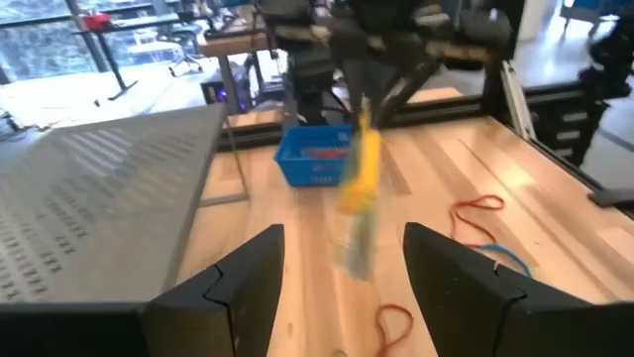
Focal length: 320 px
Query: Do we move right or left to line up with the blue basket at column 309, row 170?
Result: left
Query: Estimate the distance from the camera to the blue basket at column 309, row 170. [centimetres] Leave out the unit.
Result: 49.0
